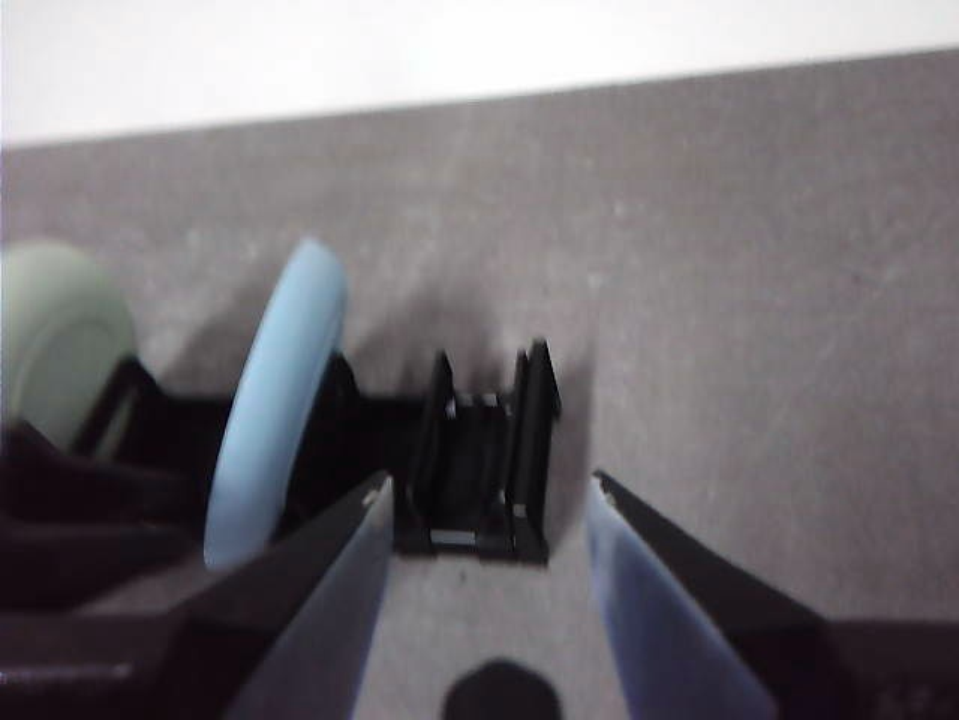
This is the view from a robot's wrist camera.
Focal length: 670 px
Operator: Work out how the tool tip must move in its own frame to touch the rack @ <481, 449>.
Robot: 0.2 inches left, 6.0 inches down, 11.4 inches forward
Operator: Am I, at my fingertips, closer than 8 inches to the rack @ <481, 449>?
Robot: no
